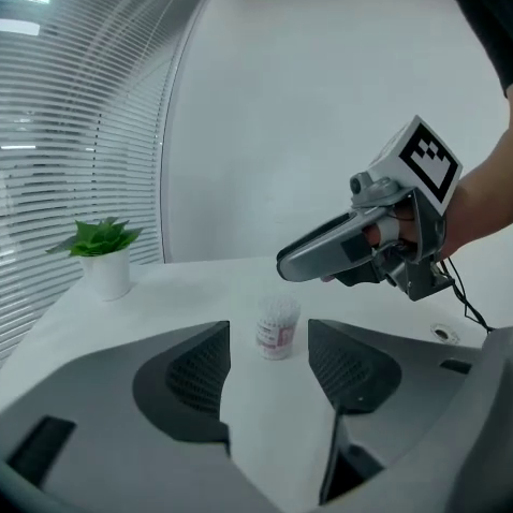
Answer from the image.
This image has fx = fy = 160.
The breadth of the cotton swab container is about 4.3 cm.
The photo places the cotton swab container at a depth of 15.6 cm.
